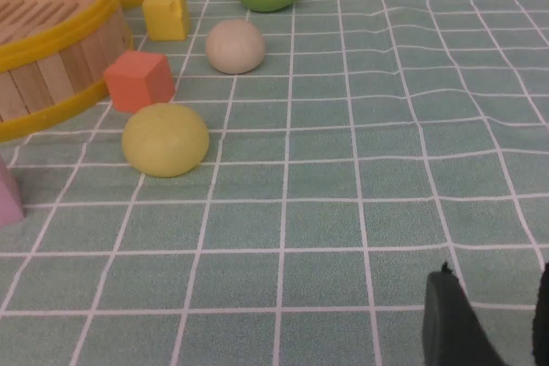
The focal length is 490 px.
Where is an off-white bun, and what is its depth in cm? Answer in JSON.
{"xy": [235, 45], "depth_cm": 41.2}
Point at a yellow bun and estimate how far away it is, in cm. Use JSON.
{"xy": [165, 140], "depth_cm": 31.6}
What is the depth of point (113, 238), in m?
0.293
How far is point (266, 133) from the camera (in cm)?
35.4
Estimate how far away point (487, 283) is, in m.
0.254
